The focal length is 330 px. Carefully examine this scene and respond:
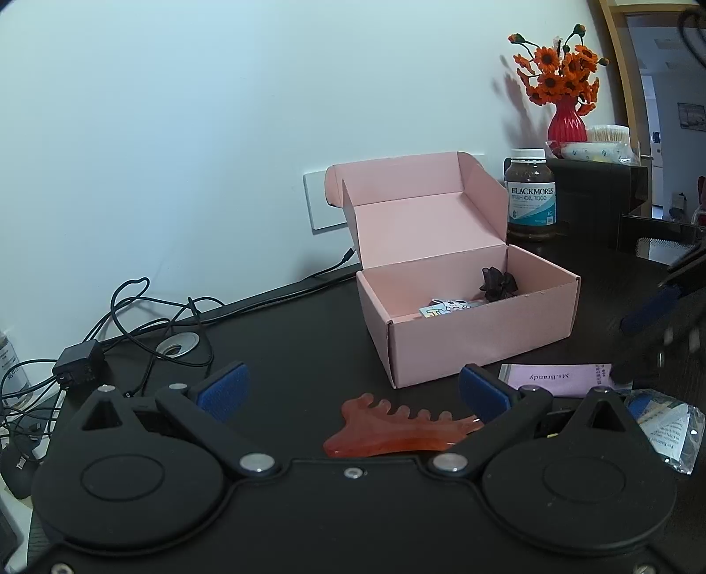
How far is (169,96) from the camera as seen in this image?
14.08 inches

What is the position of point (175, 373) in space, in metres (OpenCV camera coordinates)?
(-0.181, 0.086, 0.293)

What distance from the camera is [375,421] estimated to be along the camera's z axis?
7.64 inches

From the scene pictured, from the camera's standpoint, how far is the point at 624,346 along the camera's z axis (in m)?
0.222

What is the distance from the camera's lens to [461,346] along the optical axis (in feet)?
0.761

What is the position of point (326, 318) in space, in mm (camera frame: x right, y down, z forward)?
(-31, 34, 373)

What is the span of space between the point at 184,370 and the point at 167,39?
464mm

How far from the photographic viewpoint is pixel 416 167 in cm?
39.9

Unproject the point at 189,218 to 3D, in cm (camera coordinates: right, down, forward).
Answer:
(-23.2, -9.8, 41.9)

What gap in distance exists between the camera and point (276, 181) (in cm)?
46.9

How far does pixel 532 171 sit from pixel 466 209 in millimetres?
227

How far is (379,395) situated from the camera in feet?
0.779

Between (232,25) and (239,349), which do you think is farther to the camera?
(232,25)

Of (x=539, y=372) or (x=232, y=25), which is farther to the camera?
(x=232, y=25)

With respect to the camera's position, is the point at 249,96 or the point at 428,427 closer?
the point at 428,427

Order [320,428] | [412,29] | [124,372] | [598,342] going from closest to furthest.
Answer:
[320,428]
[598,342]
[124,372]
[412,29]

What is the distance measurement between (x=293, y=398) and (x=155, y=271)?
1.006ft

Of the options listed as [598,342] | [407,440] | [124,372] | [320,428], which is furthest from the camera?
[124,372]

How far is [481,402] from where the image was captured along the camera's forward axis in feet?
0.354

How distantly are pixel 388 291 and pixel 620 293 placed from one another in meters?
0.293

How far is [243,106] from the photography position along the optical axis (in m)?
0.415

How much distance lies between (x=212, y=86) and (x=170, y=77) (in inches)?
2.73

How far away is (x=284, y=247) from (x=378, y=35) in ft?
1.414
